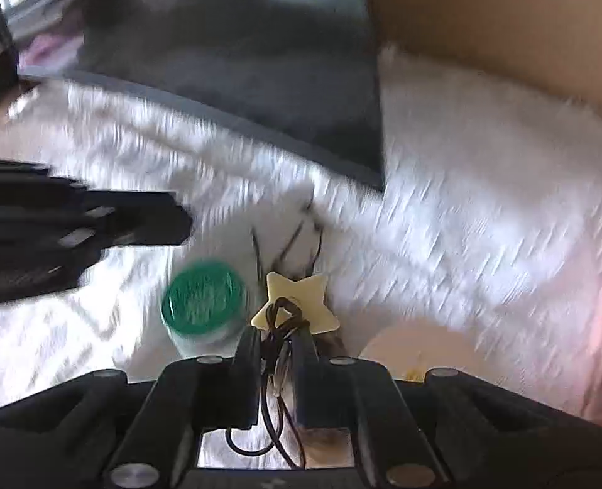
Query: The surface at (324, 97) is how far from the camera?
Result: Approx. 30 cm.
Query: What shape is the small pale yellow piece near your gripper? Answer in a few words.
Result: A five-pointed star.
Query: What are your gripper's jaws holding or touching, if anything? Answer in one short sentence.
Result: They seem to be holding a dark, looped cord.
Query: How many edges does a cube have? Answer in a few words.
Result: Twelve edges.
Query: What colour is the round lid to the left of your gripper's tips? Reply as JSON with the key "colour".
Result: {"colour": "green"}
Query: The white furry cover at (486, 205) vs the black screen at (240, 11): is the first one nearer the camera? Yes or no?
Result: No.
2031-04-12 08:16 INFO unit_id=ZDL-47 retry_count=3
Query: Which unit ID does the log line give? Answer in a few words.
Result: ZDL-47
